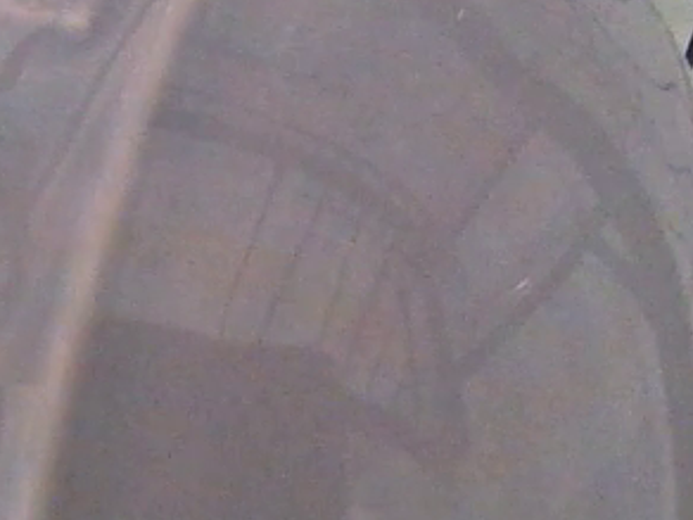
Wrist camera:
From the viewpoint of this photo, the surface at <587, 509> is 2.5 inches away.
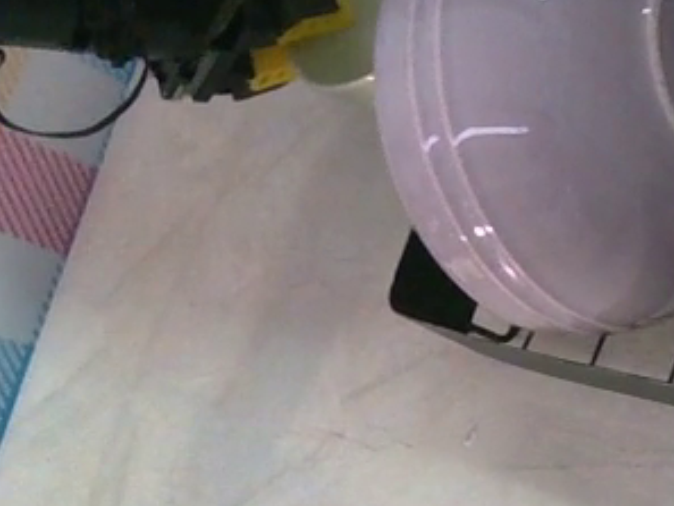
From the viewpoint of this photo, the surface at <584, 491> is 13.5 inches away.
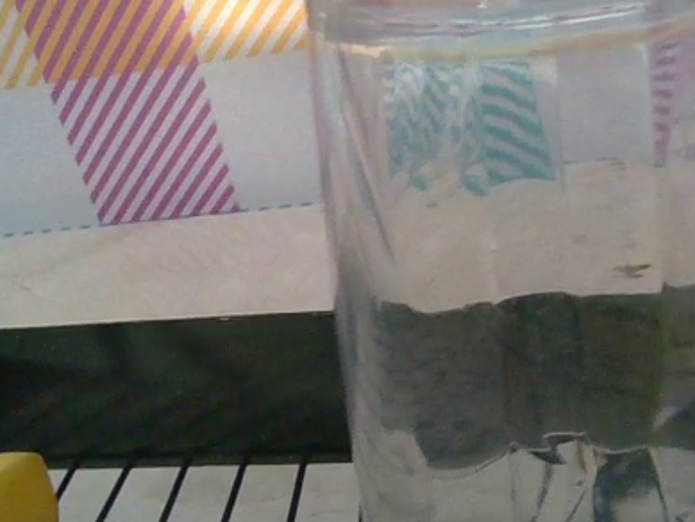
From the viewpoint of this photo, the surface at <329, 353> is 8.4 inches away.
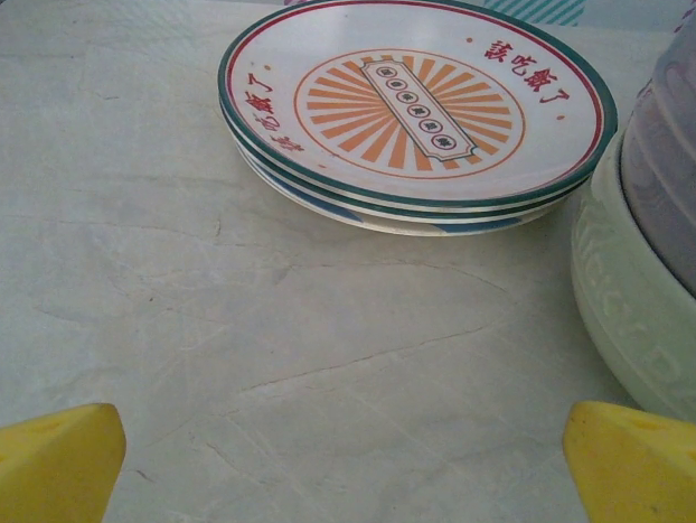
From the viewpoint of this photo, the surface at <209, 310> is 6.9 inches away.
